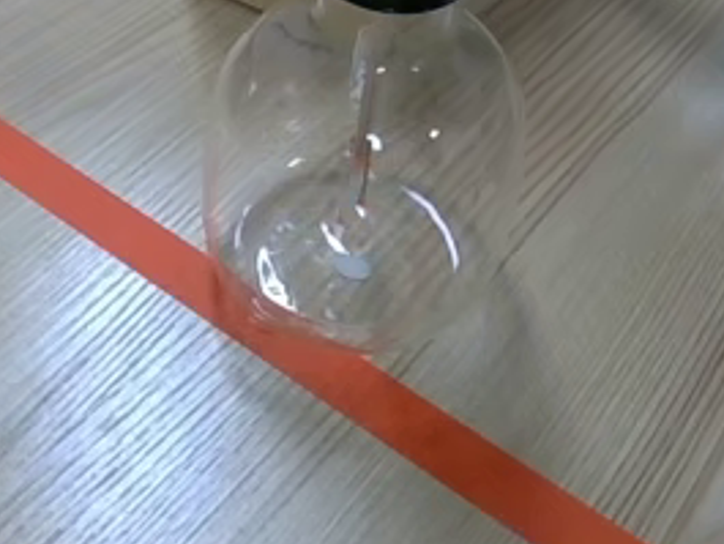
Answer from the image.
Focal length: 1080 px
Question: Which object, the electroscope @ column 370, row 127 or the spot at pixel column 66, row 23, has more distance to the camera?
Answer: The more distant is the spot at pixel column 66, row 23.

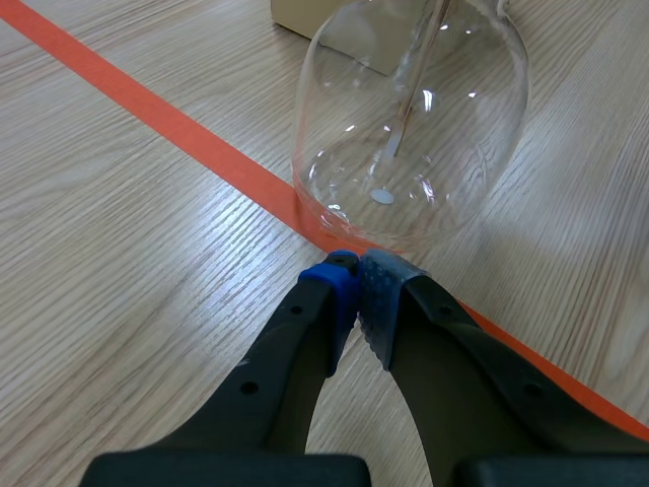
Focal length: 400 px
Question: Which object, the spot at pixel column 40, row 409 or the spot at pixel column 578, row 329, has more distance to the camera?
Answer: The more distant is the spot at pixel column 578, row 329.

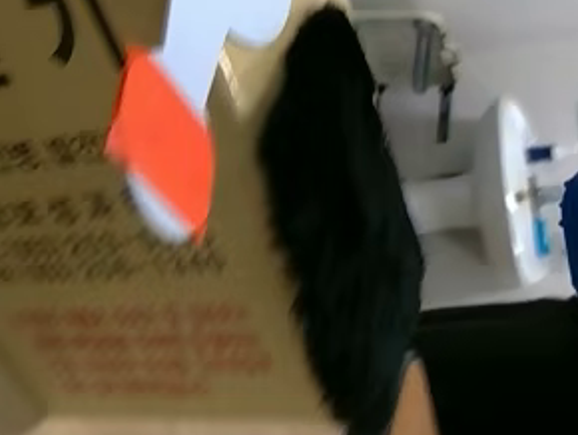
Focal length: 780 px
Question: Which object, the spot at pixel column 136, row 180 or the spot at pixel column 232, row 50, has more distance to the camera?
Answer: The more distant is the spot at pixel column 232, row 50.

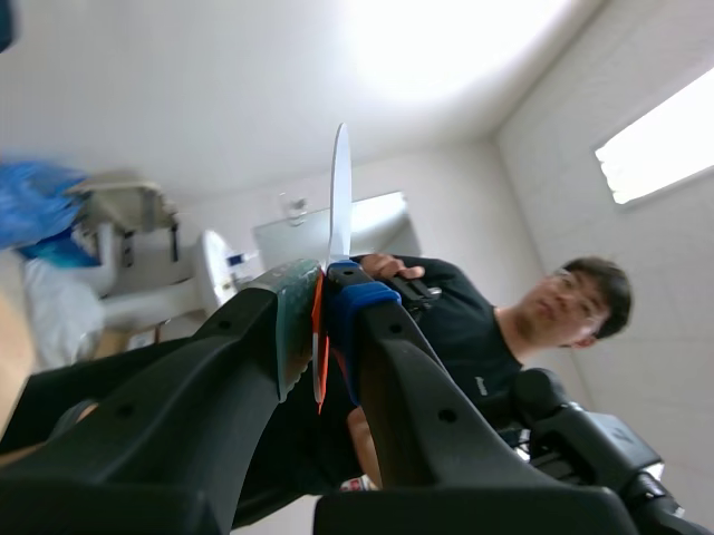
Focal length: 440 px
Question: Which object, the spot at pixel column 257, row 315 or the spot at pixel column 142, row 301, has more distance to the camera?
Answer: The more distant is the spot at pixel column 142, row 301.

